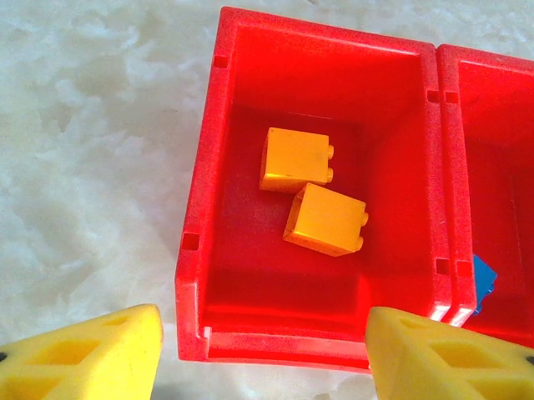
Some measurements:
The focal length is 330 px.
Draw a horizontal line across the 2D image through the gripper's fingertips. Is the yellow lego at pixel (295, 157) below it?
no

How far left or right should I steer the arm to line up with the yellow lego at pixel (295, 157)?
1.9 centimetres right

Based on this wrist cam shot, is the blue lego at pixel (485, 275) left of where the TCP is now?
no

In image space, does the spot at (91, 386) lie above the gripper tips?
no

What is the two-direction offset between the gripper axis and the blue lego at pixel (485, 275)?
13.2 centimetres right, 5.2 centimetres down

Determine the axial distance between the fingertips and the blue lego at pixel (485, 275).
approx. 8.7 centimetres

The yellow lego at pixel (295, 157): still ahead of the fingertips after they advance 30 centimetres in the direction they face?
no

